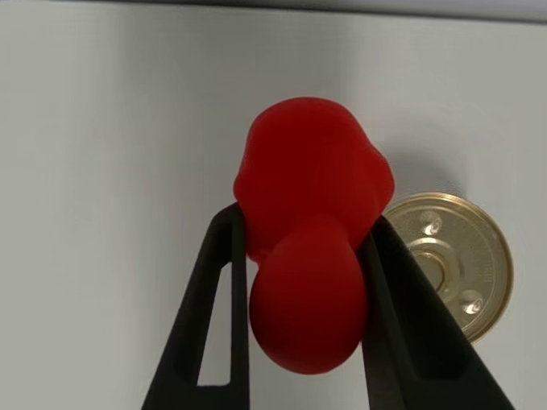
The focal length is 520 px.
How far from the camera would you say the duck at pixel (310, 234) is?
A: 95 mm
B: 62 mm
A
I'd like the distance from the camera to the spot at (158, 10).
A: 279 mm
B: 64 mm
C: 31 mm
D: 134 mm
A
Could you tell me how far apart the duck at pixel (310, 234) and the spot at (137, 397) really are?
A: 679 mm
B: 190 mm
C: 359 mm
B
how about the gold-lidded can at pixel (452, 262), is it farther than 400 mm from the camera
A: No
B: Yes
A
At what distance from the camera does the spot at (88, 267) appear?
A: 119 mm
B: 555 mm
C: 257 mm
C
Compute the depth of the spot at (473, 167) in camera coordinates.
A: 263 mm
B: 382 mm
A
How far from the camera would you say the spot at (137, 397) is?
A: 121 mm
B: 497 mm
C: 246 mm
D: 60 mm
C
